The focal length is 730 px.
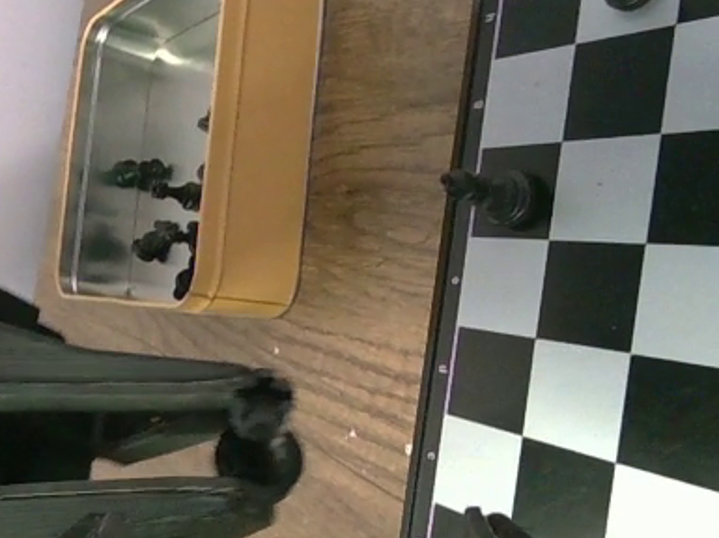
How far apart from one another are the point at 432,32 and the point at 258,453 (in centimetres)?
23.3

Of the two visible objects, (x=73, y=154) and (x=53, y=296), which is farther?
(x=53, y=296)

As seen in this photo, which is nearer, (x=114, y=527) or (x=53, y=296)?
(x=114, y=527)

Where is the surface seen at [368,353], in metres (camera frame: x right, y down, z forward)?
(0.003, 0.037, 0.317)

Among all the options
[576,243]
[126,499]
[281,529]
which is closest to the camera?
[126,499]

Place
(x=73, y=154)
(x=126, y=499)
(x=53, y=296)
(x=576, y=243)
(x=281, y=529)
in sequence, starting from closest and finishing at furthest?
(x=126, y=499) → (x=576, y=243) → (x=281, y=529) → (x=73, y=154) → (x=53, y=296)

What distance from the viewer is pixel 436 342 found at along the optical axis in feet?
0.883

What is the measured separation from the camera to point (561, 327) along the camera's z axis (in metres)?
0.232

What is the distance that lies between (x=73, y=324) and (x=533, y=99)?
1.449 ft

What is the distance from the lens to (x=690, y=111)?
21.2 centimetres

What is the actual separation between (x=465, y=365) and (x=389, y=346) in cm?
5.6

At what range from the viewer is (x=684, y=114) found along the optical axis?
0.213 meters

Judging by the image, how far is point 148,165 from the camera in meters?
0.459

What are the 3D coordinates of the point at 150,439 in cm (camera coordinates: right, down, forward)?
(-4.6, 3.8, 15.7)

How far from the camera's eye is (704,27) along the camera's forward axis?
0.695ft

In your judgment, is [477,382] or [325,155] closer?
[477,382]

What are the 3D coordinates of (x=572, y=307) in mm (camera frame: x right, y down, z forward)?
(64, 12, 230)

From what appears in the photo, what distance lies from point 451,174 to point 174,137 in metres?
0.285

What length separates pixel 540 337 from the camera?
23.7cm

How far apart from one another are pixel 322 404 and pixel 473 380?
10.1 centimetres

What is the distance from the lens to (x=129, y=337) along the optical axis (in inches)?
19.26

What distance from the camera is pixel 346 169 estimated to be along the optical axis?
34.2 cm

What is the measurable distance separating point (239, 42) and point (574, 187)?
17.6cm
